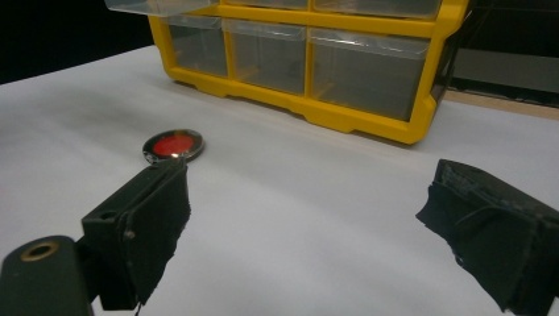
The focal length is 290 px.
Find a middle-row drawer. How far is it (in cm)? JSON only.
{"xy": [364, 66], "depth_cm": 28.6}
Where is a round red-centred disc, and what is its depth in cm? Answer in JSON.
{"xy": [179, 142], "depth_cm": 30.0}
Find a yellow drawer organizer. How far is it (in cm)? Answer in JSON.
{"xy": [315, 30], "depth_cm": 29.1}
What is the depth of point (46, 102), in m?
0.417
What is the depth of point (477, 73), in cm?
103.1
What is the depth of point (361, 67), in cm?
28.9
